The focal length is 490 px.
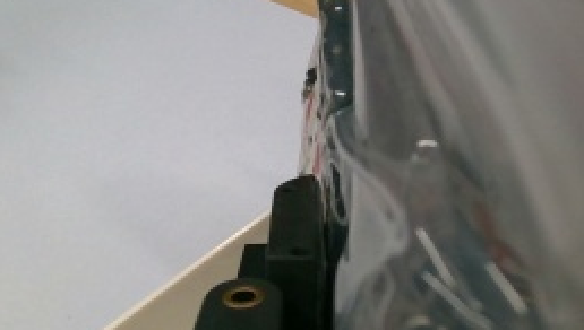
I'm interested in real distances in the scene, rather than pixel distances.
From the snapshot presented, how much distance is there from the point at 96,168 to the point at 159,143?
0.158 feet

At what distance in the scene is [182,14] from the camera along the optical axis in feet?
1.761

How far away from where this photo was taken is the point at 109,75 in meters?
0.449

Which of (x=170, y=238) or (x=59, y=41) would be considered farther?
(x=59, y=41)

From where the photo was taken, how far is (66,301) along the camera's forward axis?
0.276 meters

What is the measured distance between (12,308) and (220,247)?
0.135 m

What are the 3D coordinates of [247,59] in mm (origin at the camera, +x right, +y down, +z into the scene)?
(-40, -97, 461)

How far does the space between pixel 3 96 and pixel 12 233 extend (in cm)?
17.2

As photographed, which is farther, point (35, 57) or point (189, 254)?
point (35, 57)

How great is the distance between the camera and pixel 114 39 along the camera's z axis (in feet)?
1.638

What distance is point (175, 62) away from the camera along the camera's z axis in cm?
46.3

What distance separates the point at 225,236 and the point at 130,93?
0.189 metres

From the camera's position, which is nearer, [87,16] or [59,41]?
[59,41]

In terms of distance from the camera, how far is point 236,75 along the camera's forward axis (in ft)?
1.448

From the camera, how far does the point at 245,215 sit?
1.035ft

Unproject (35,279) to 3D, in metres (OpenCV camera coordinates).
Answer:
(-0.149, 0.067, 0.288)

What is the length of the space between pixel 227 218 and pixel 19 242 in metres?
0.130

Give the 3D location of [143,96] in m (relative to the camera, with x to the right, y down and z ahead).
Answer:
(-0.125, -0.058, 0.423)

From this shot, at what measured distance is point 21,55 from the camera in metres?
0.482

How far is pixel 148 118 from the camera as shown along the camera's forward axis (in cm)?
39.9

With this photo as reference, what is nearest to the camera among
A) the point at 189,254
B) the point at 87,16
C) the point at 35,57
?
the point at 189,254

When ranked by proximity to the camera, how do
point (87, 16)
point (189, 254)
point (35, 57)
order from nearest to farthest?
1. point (189, 254)
2. point (35, 57)
3. point (87, 16)

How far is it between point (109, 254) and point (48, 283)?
1.43 inches
